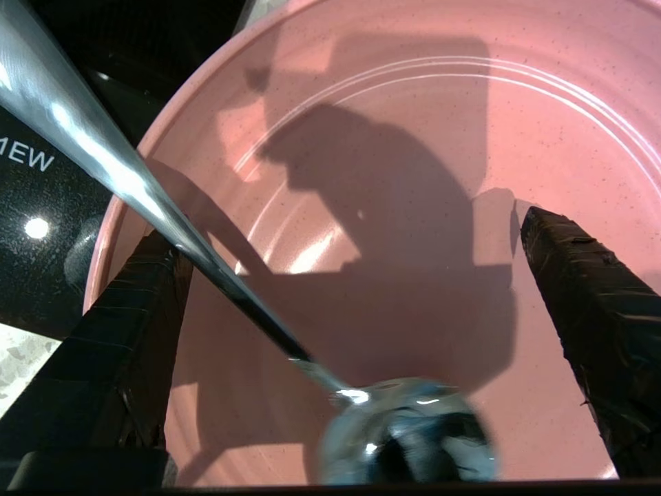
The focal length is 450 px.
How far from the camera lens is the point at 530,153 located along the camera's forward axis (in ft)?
0.469

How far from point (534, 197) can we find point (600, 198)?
23mm

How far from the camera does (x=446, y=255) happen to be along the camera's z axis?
0.140 m

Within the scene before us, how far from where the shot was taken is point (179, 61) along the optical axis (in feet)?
0.382

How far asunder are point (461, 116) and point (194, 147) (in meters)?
0.079

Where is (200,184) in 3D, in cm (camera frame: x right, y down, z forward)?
(-3.5, -1.7, 11.9)

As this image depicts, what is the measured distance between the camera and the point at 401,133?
0.442ft

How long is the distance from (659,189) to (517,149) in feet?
0.164

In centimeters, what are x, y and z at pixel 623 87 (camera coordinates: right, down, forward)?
(8.8, -4.8, 13.7)

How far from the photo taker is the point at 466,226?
14.1cm

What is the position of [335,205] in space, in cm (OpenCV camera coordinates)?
(0.1, -1.3, 13.4)

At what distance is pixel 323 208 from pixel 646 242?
11.0cm

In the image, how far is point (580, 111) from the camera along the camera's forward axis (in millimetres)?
142

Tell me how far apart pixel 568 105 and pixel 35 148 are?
15.2 centimetres

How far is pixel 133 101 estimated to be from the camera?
115 mm

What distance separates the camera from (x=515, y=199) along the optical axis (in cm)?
14.4

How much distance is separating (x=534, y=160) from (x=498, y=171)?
0.013 metres

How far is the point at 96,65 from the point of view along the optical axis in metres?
0.112
